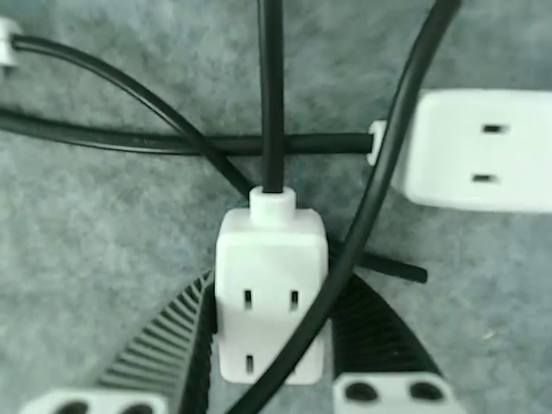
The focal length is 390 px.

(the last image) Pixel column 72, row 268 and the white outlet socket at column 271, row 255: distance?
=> Looks like 2.5 inches.
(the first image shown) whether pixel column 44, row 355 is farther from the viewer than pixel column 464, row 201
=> yes
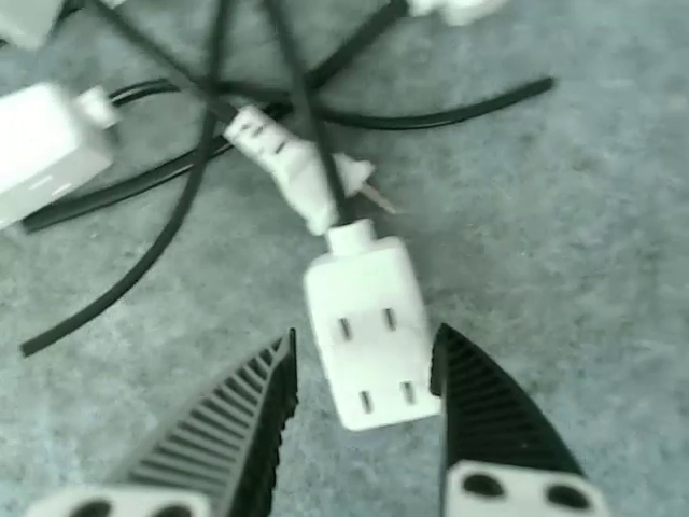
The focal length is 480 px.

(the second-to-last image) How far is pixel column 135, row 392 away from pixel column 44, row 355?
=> Roughly 2.9 inches in a straight line.
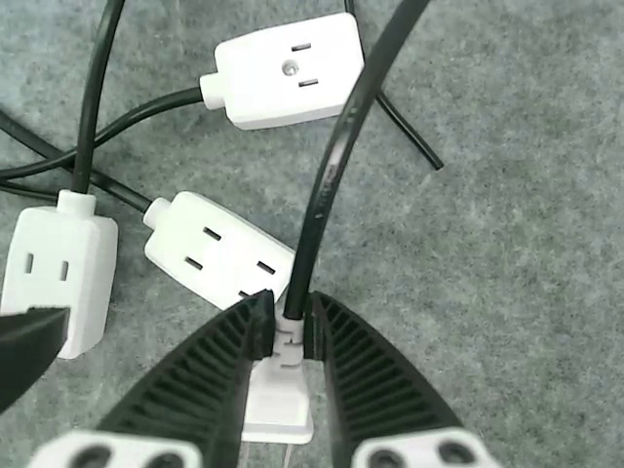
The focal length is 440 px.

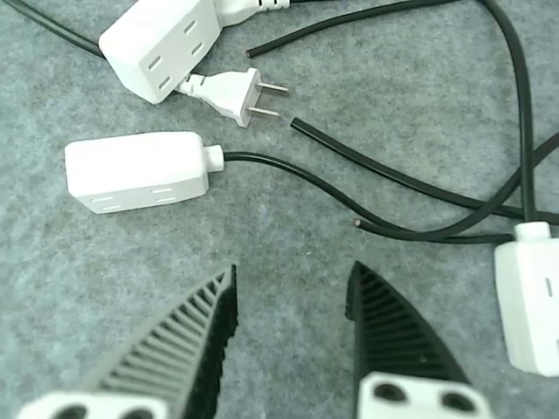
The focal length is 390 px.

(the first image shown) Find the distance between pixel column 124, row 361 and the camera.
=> It's roughly 3.3 inches from the lens.
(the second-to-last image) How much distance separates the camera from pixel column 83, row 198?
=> 6.1 inches, roughly.
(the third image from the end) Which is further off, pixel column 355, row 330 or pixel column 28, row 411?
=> Pixel column 28, row 411 is further away.
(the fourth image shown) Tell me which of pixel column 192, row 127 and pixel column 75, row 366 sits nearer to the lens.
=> Pixel column 75, row 366 is closer.
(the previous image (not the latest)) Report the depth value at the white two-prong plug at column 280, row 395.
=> 5.1 inches.
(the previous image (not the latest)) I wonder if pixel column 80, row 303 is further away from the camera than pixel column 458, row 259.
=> no
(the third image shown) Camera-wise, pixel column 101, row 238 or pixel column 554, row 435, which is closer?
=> I'd say pixel column 101, row 238.
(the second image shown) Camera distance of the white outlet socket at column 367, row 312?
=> Estimated at 5.1 inches.
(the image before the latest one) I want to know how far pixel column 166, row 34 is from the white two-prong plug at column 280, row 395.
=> roughly 5.4 inches
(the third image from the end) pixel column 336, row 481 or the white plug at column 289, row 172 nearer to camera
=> Should be the white plug at column 289, row 172.
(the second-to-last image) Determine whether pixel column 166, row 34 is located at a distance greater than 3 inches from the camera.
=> yes
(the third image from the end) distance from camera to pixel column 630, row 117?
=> It's roughly 5.5 inches from the lens.
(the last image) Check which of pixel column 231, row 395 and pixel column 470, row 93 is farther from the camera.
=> Pixel column 470, row 93, I'd say.
